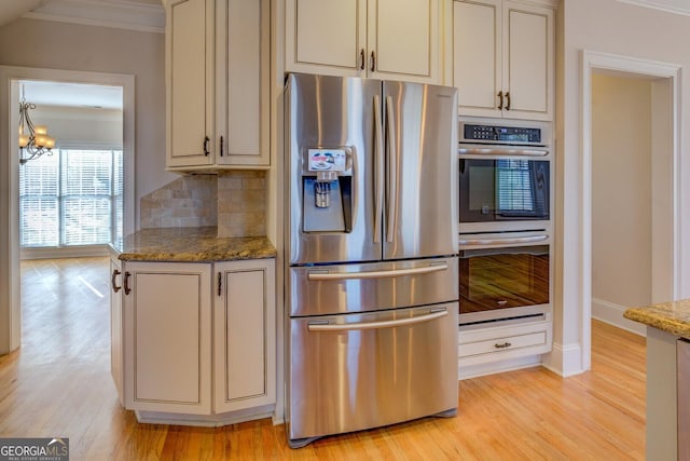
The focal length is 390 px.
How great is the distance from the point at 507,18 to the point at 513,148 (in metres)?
0.83

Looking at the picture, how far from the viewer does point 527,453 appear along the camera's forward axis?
6.02 feet

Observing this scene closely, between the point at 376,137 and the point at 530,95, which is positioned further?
the point at 530,95

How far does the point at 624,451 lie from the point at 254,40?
9.19ft

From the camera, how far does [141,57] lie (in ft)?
10.0

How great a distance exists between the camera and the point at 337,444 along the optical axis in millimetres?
1923

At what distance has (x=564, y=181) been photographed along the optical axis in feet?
8.48

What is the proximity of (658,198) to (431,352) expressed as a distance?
236cm

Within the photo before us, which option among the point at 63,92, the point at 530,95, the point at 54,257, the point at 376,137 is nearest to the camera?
the point at 376,137

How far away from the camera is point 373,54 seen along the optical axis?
2.13 meters

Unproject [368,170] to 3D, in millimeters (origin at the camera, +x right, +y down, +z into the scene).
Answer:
(113, -294, 1903)

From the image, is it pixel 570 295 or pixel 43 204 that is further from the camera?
pixel 43 204

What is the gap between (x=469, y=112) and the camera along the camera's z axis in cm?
241

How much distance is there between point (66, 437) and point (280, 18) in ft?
7.68

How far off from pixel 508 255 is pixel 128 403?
2317mm

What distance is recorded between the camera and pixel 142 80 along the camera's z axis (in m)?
3.07

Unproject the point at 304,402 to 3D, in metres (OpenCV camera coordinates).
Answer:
(-0.19, 0.82, 1.88)

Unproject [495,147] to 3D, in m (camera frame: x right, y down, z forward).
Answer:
(0.94, -0.52, 2.44)

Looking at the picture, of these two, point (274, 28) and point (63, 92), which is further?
point (63, 92)

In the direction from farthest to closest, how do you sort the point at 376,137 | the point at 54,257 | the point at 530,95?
the point at 54,257, the point at 530,95, the point at 376,137

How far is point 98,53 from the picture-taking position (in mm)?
2984

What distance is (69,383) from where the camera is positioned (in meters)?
2.48

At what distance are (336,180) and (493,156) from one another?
3.60ft
